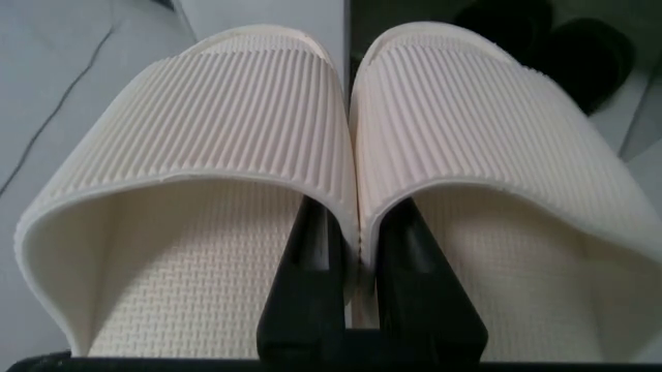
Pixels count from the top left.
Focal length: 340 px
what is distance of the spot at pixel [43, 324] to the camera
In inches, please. I'd estimate 27.6 in.
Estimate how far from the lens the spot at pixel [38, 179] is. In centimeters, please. The spot at pixel [38, 179] sits about 91.1 cm away.
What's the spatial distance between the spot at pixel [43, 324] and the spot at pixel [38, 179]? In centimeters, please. Straight line: 42.1 cm.
